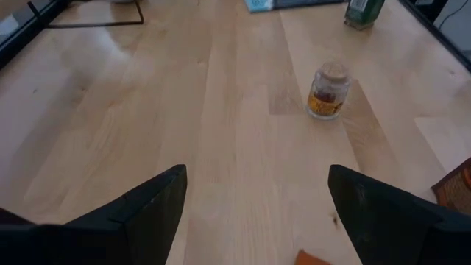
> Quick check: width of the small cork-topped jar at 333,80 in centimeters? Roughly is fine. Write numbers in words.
four centimetres
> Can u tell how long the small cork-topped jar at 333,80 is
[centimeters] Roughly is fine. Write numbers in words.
seven centimetres
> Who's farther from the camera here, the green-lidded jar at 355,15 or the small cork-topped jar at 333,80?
the green-lidded jar
